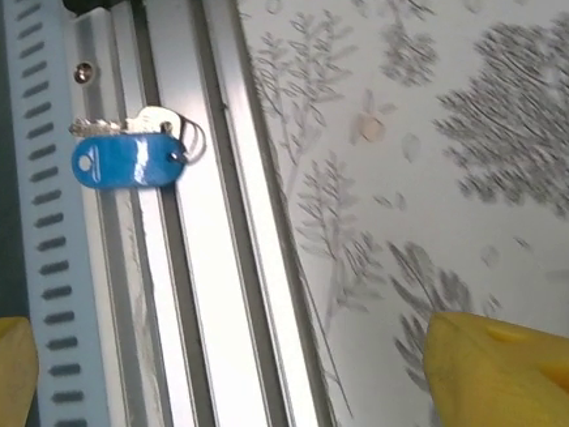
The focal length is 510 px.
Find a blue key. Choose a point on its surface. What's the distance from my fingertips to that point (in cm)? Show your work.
Where the fingertips would meet: pixel (230, 338), depth ≈ 9.3 cm
Blue key: pixel (111, 161), depth ≈ 21.0 cm
Ahead = object depth - fingertip depth = 21.0 - 9.3 = 11.7 cm
Right of the fingertips ≈ -4.8 cm
Down from the fingertips ≈ -2.9 cm
Straight-line distance = sqrt(ahead^2 + right^2 + down^2) = sqrt(11.7^2 + (-4.8)^2 + (-2.9)^2) = 13.0 cm
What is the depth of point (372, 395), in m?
0.160
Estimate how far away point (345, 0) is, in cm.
18.4
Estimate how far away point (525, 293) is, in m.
0.145
